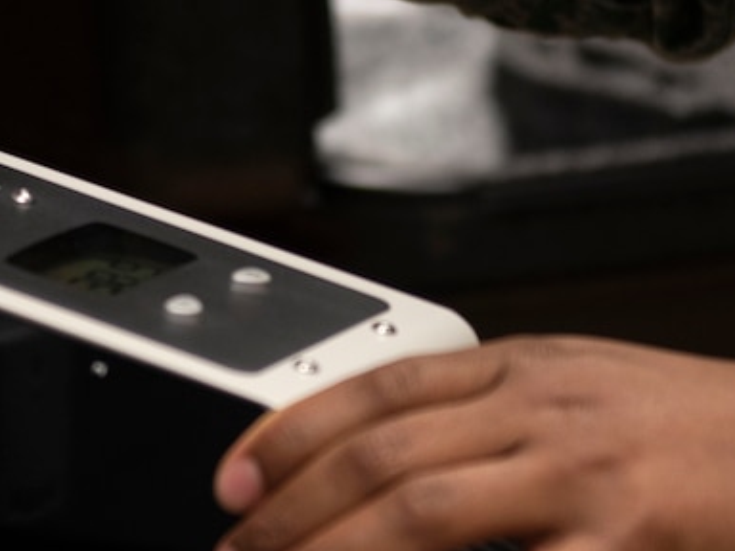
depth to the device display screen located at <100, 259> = 0.858 m.
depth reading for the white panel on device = 0.852 m.
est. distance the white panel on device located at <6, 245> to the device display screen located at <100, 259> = 0.026 m.
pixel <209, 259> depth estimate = 0.866 m.
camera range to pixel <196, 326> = 0.822 m.
